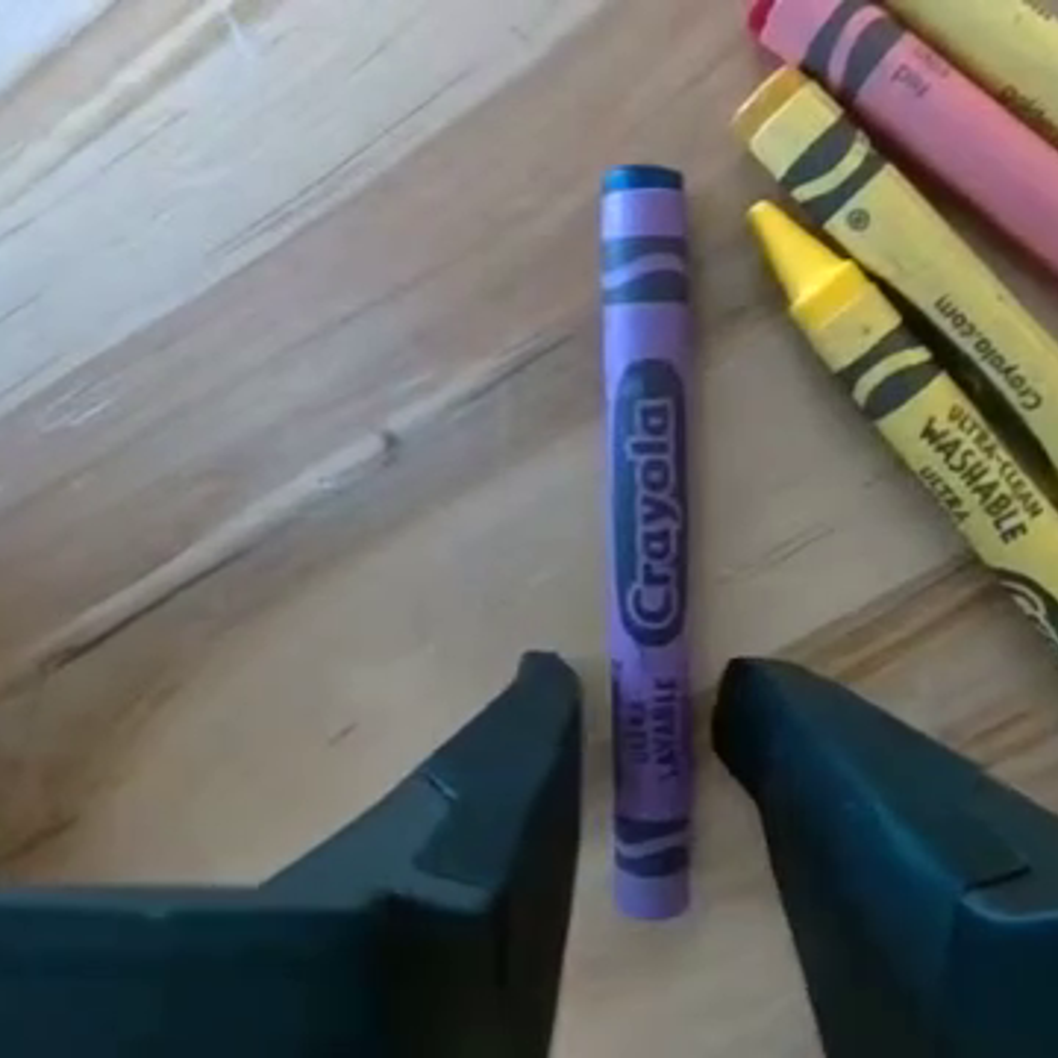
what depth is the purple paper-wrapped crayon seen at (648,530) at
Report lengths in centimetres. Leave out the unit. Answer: 9.4
